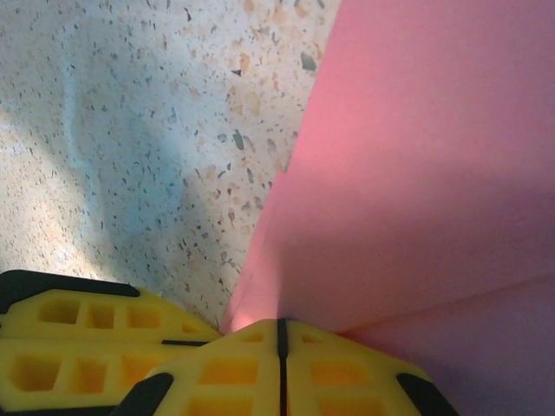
Q1. What's the depth of the spot at (x=497, y=133) in this frame, in mm?
A1. ~52 millimetres.

Q2. Would you say the spot at (x=134, y=281) or the spot at (x=221, y=321) is farther from the camera?
A2. The spot at (x=134, y=281).

Q3. Work out how far the spot at (x=497, y=133) is from the spot at (x=186, y=192). I need it in mm.
A3. ~82 millimetres.

Q4. What's the camera depth reading for the spot at (x=456, y=256), in mm?
A4. ~60 millimetres.

Q5. Which is more close to camera, the spot at (x=186, y=192) or the spot at (x=399, y=139)?
A5. The spot at (x=399, y=139).

Q6. If I'm looking through this camera, how far away is the spot at (x=262, y=366), in mm?
A6. ~66 millimetres.

